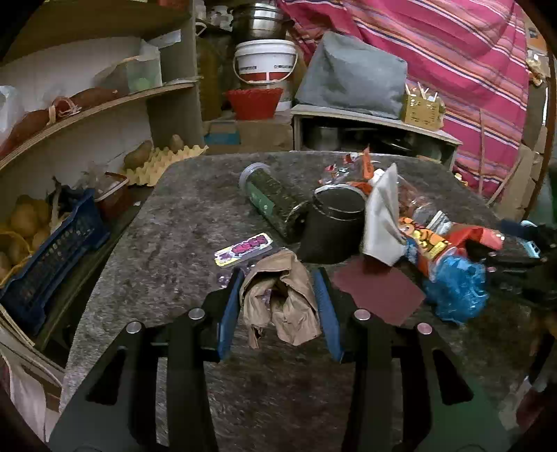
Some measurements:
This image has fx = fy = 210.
**Question:** For the log: distance between the black jar at x=332, y=226 and the surface at x=318, y=275?
**Answer:** 9.8 centimeters

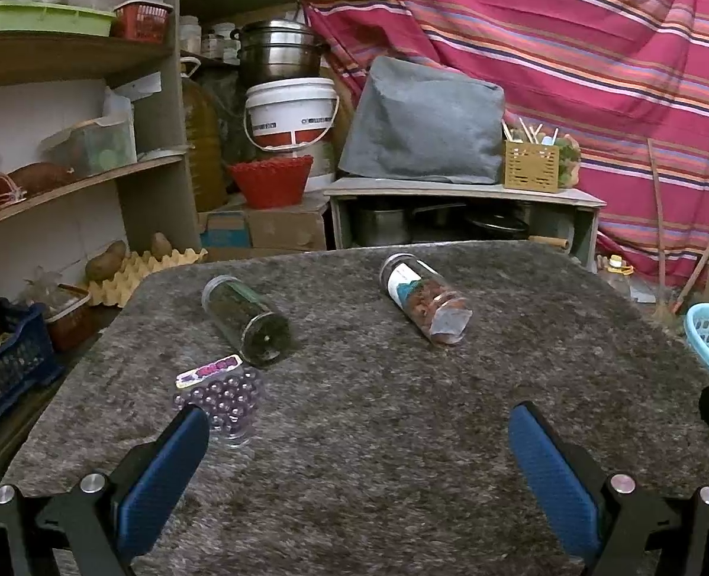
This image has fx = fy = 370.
**Question:** For the log: distance between the surface at x=329, y=297 and the low cabinet at x=462, y=212?
**Answer:** 70.6 centimeters

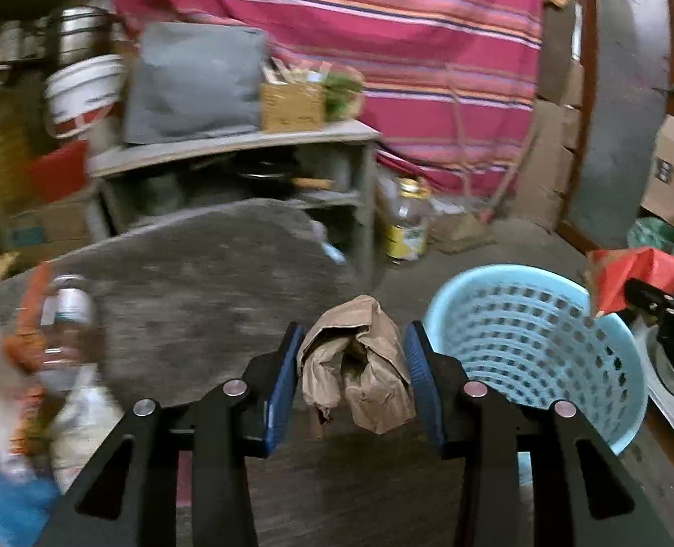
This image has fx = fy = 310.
**Question:** For the log: distance between the surface at x=387, y=467 and the worktop at x=193, y=277?
**Answer:** 28.4 centimeters

